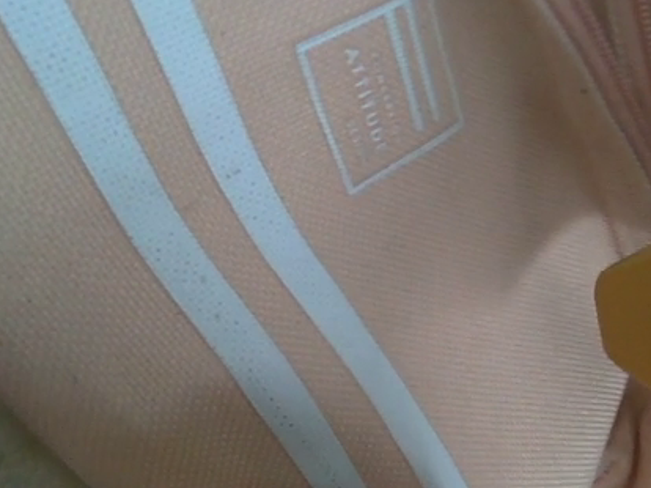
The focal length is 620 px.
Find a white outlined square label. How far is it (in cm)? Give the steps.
Position in the image: (378, 88)
Edges: (359, 17), (416, 158)
Size in pixels = sqrt((416 - 359)^2 + (158 - 17)^2) = 152 px
Physical size: about 2.3 cm
Depth = focal length * physical size / size in pixels = 620 * 2.3 / 152 = 9.4 cm
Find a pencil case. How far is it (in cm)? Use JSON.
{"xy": [139, 214], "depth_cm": 8.0}
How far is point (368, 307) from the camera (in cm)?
10.2
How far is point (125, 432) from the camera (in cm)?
8.3
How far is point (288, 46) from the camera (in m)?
0.088
